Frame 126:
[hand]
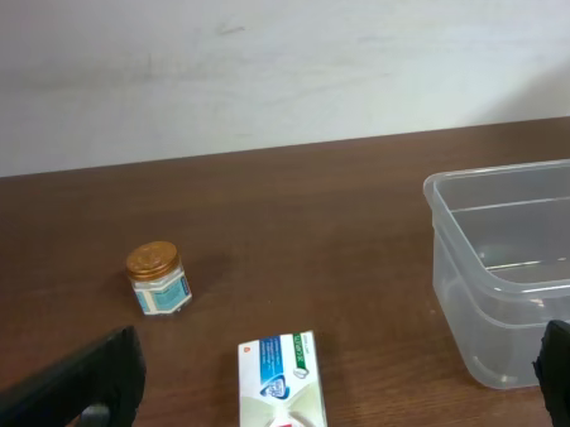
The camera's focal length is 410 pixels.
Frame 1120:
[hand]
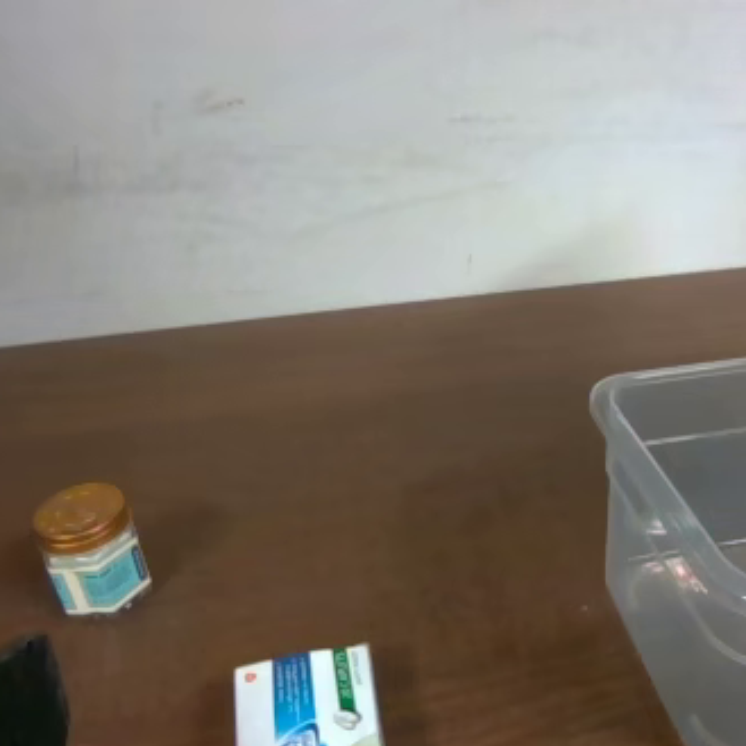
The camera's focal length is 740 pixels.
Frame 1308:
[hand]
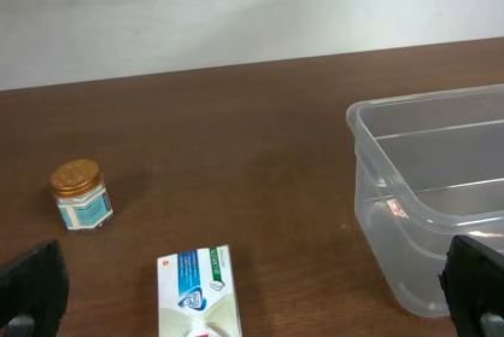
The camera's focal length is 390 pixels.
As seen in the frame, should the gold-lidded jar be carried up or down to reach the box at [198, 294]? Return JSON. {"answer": "down"}
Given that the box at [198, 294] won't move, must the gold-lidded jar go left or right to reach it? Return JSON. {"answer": "right"}
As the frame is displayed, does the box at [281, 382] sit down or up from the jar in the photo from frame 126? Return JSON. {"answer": "down"}
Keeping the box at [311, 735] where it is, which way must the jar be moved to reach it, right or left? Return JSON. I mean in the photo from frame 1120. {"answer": "right"}
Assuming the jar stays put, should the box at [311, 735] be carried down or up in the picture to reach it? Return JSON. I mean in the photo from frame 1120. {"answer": "up"}
